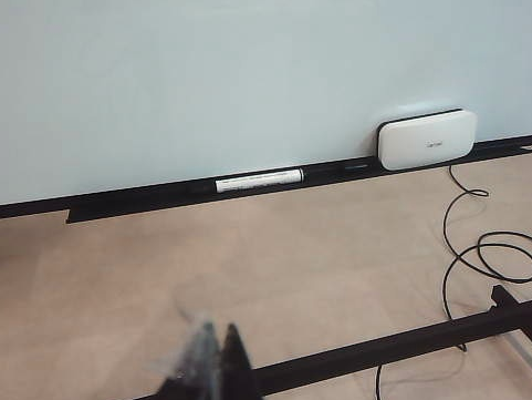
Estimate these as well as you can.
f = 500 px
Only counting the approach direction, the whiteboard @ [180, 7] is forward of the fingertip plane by 0.436 metres.
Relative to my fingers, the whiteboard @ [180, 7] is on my left.
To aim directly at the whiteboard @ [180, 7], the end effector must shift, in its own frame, down.
